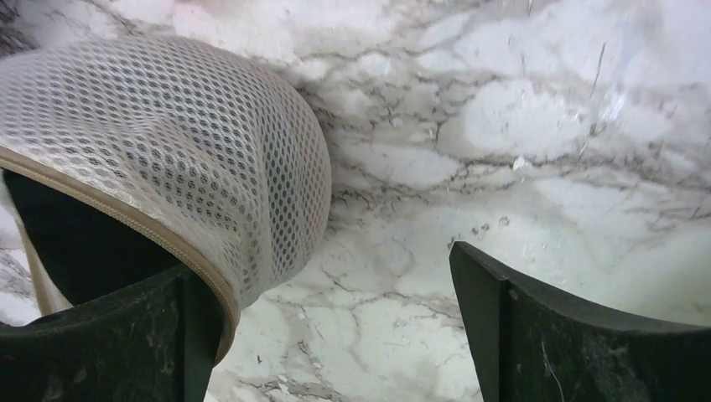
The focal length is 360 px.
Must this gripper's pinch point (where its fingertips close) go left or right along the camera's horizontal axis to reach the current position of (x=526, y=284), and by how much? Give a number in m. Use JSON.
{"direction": "right", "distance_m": 0.052}

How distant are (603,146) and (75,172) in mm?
242

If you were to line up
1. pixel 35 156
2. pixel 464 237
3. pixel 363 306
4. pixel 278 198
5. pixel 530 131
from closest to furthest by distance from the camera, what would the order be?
pixel 35 156 < pixel 278 198 < pixel 530 131 < pixel 464 237 < pixel 363 306

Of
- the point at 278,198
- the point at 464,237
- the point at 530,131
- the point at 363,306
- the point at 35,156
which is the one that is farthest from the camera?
the point at 363,306

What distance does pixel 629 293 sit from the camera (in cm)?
21.8

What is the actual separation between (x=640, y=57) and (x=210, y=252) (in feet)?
0.745

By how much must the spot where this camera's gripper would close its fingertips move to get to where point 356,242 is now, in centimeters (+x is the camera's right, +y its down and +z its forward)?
(0.6, 0.9, 10.8)

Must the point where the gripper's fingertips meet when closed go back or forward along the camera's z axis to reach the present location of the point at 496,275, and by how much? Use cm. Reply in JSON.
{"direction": "back", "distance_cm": 4.7}

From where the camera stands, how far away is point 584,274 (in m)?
0.222

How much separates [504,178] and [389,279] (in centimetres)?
10.3

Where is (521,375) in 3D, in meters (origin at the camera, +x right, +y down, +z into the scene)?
(0.039, 0.041, 0.086)

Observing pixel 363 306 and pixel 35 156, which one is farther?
pixel 363 306

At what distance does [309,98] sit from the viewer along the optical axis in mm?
239

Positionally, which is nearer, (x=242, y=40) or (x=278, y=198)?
(x=278, y=198)

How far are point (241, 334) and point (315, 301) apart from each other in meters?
0.081

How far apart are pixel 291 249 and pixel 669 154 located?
21.1cm

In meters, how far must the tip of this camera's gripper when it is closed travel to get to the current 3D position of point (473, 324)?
0.058

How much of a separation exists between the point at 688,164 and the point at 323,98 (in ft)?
0.692

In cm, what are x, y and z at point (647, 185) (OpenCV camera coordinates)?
(16.2, -1.0, 20.1)

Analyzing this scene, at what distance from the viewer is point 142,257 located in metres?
0.174

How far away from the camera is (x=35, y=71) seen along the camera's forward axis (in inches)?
5.19

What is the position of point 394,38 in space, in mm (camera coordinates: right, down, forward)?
(22, -98, 216)

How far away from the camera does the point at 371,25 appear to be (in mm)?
218

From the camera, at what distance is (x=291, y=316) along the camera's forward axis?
11.38 inches

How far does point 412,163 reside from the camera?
0.233 m

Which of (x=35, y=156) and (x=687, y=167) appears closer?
(x=35, y=156)

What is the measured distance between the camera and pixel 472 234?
0.234m
